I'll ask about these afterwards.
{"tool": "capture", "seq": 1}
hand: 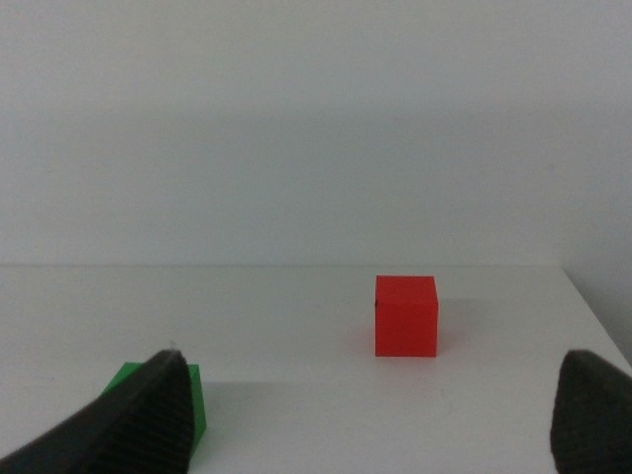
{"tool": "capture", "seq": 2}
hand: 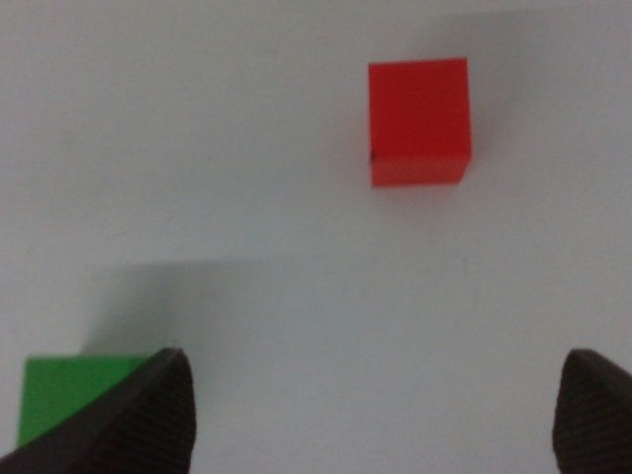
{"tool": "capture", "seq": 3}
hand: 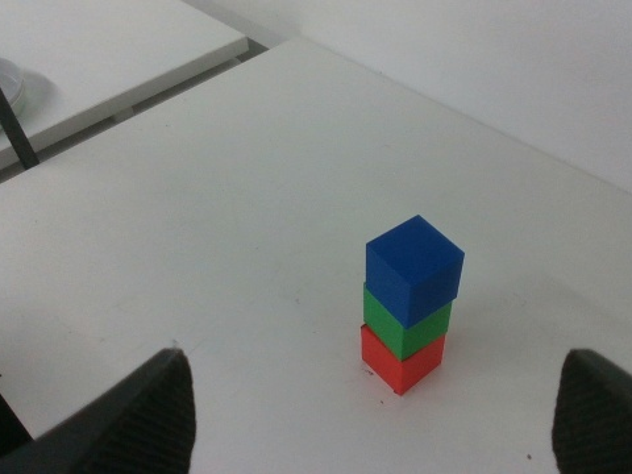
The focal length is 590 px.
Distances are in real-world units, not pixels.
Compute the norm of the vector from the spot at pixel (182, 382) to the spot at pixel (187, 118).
Approximately 71.1 cm.
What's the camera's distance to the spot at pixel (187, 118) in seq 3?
Roughly 78.3 cm.
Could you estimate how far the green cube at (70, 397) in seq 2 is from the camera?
27.3 cm or so.
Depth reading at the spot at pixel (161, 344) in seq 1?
Depth: 51.4 cm.
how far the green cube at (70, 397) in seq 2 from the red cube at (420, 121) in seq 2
My estimate is 20.7 cm.
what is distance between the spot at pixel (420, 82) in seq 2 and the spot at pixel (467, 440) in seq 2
Around 18.2 cm, point to point.
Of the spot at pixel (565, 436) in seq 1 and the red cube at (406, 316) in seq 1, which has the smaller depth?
the spot at pixel (565, 436) in seq 1
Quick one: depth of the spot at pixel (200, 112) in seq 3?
79.3 cm or so.
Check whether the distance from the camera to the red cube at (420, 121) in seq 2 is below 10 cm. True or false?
false
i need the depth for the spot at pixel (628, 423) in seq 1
Depth: 9.0 cm.
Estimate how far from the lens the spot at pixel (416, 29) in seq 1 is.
It's 57.5 cm away.
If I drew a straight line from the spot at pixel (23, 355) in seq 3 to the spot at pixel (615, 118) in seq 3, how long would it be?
I'd say 63.6 cm.
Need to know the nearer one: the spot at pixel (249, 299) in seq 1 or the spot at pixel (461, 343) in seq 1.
Closer: the spot at pixel (461, 343) in seq 1
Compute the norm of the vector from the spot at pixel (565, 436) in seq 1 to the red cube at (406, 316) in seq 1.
I get 35.4 cm.
